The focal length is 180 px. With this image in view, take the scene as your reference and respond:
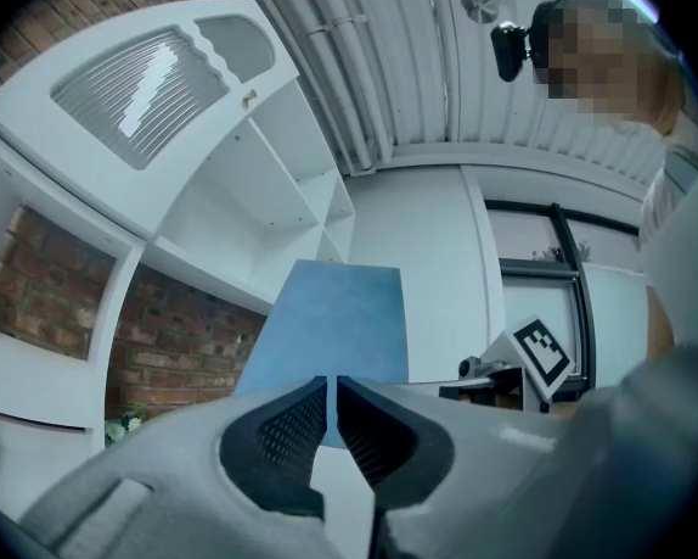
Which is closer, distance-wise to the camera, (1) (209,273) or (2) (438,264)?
(1) (209,273)

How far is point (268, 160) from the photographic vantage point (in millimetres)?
395

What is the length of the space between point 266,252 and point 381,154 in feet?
3.78

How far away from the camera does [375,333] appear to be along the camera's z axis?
17.6 cm

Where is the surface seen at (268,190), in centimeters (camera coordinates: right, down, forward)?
(-23.9, -26.9, 49.3)

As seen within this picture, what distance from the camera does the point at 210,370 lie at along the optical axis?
1.652 feet

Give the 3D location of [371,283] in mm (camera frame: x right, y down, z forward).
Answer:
(27, 4, 221)

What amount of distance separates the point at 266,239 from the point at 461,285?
104.2 centimetres

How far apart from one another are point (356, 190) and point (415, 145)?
27.40 inches

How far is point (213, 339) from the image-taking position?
526mm

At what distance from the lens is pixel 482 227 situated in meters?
1.07

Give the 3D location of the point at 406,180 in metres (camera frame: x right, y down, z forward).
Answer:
(0.498, -0.848, 1.448)

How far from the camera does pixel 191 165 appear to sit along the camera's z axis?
19.4 centimetres

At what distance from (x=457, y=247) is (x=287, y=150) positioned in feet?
3.58

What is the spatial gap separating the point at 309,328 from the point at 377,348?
0.07 m

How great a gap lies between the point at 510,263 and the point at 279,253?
1.65m

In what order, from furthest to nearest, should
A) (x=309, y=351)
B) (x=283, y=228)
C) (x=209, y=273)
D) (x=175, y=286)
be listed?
(x=283, y=228) → (x=175, y=286) → (x=209, y=273) → (x=309, y=351)

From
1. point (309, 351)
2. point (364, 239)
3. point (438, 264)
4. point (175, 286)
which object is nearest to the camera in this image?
point (309, 351)

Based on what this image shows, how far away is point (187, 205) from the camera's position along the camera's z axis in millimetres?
387

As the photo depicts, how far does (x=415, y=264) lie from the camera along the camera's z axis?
111.6 cm

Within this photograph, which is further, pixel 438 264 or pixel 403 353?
pixel 438 264

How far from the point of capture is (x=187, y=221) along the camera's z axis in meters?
0.39
